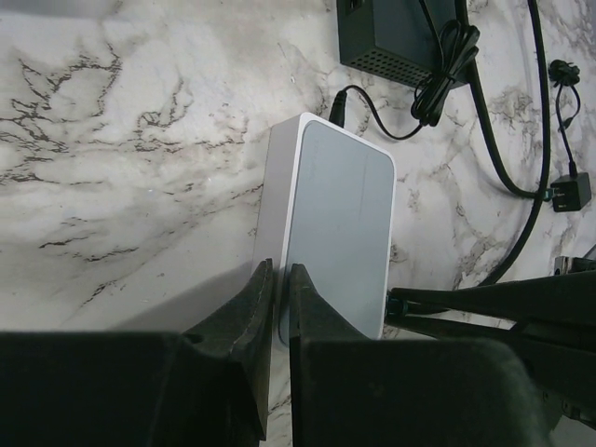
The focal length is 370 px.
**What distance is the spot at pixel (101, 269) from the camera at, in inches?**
5.0

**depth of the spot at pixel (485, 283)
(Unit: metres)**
0.304

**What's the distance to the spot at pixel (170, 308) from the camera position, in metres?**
0.141

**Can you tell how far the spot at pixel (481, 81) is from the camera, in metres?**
0.315

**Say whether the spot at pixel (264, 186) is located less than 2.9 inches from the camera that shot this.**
no

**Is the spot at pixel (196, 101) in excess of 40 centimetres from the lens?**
no

